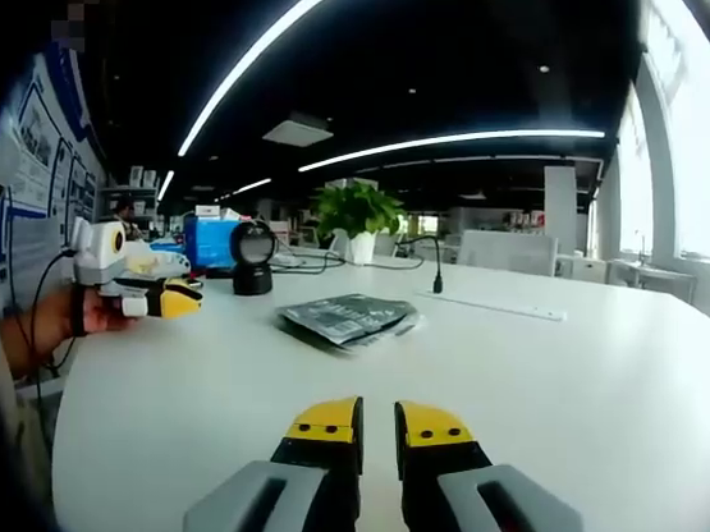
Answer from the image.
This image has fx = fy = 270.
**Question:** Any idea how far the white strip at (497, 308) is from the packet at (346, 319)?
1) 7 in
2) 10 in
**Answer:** 2

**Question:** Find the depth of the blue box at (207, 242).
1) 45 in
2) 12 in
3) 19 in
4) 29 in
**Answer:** 4

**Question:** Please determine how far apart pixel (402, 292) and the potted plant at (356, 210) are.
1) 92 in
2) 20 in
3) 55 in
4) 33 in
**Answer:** 2

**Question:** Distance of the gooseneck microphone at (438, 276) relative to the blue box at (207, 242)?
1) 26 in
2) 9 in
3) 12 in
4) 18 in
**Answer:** 1

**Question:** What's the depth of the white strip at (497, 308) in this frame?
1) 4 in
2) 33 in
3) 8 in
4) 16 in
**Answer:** 4

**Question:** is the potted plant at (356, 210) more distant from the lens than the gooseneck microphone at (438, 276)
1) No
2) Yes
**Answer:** 2

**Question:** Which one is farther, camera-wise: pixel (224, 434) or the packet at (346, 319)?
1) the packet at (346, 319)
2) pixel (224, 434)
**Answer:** 1

